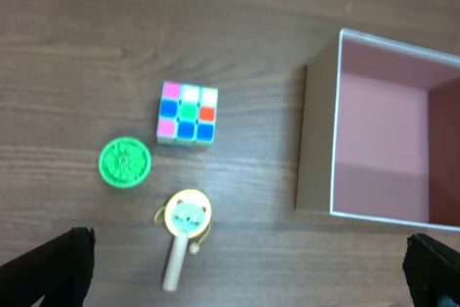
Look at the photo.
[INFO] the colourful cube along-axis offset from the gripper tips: 22.0 cm.
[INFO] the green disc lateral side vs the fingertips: Left.
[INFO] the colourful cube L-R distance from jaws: Left 6.3 cm.
